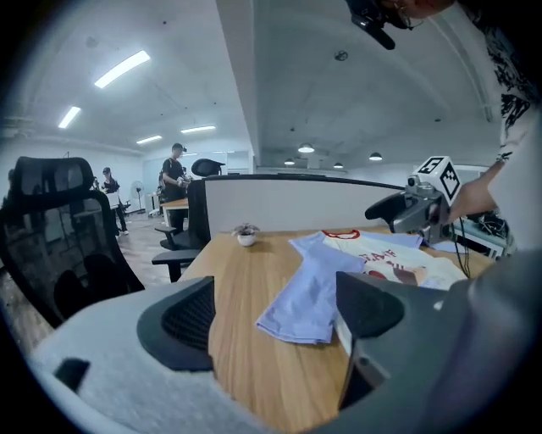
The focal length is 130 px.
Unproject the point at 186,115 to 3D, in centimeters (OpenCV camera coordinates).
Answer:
(-298.2, -329.2, 311.8)

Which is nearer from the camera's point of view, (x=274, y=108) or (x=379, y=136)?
(x=274, y=108)

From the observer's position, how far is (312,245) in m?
0.43

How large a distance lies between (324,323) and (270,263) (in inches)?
8.25

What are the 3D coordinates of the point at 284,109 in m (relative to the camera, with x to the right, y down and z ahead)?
(0.251, -3.226, 3.304)

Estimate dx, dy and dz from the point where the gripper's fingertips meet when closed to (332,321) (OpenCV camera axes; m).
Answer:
(0.082, 0.118, 0.047)

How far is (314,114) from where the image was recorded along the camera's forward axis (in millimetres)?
3414

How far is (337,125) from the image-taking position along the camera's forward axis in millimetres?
3860

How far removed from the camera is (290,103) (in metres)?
3.01

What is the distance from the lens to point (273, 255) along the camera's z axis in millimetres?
383

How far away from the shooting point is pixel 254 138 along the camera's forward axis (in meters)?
2.97

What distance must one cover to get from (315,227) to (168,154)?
619.1 cm

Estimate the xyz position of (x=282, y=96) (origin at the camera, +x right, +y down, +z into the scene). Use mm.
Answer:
(173, -3164, 2704)

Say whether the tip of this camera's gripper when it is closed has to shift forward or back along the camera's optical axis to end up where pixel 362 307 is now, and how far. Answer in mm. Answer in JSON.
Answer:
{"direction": "back", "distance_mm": 58}

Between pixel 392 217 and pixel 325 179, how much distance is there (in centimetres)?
38.2

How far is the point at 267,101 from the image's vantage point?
2.90 m

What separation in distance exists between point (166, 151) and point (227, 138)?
2644 mm

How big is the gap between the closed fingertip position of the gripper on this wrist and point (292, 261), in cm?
25.6

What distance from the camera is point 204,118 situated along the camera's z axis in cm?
346.3

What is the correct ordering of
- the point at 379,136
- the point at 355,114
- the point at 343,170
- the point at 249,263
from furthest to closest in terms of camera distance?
the point at 343,170, the point at 379,136, the point at 355,114, the point at 249,263

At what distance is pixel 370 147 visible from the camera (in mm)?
4865

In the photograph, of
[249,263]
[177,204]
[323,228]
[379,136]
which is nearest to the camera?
[249,263]

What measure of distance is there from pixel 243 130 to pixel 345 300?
556.7cm

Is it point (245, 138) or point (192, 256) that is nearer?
point (192, 256)

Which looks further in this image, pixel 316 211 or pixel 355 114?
pixel 355 114

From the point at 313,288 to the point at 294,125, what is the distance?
532.2 cm

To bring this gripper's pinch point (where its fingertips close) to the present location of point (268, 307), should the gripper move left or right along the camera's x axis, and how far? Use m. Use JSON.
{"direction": "left", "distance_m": 0.022}
